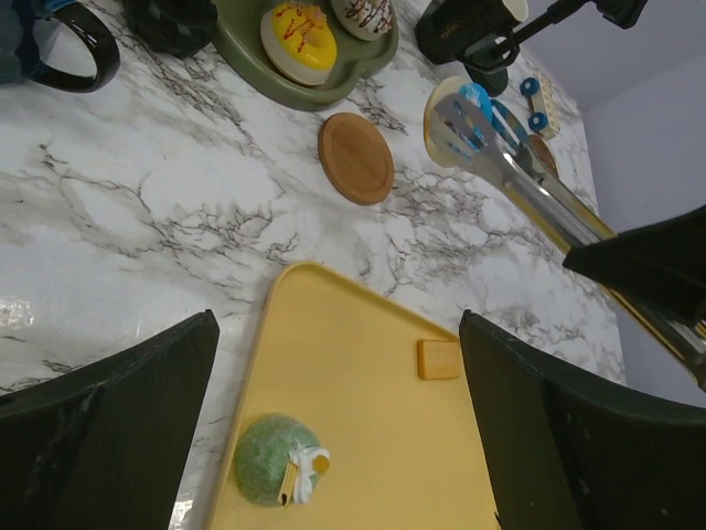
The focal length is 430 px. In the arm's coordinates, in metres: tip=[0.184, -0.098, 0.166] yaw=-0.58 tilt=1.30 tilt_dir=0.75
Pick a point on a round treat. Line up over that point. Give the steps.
Round treat: pixel (295, 33)
Where the gripper would land: (177, 365)
Error right in the picture ≈ 0.043 m
Error up in the picture ≈ 0.260 m
Picture right, in the arm's axes = (cos(yaw), sin(yaw)) = (cos(-0.58), sin(-0.58)) = (0.836, -0.548)
Picture up, in the arm's axes = (-sin(yaw), cos(yaw)) = (0.548, 0.836)
Move = error right × picture right + error up × picture up = 0.043 × (0.836, -0.548) + 0.260 × (0.548, 0.836) = (0.178, 0.194) m
Target = tip + move = (0.184, -0.098) + (0.178, 0.194) = (0.362, 0.096) m
Length of the move = √(0.178² + 0.194²) = 0.263 m
Lined up already (within 0.02 m)? 0.263 ≥ 0.02, so no
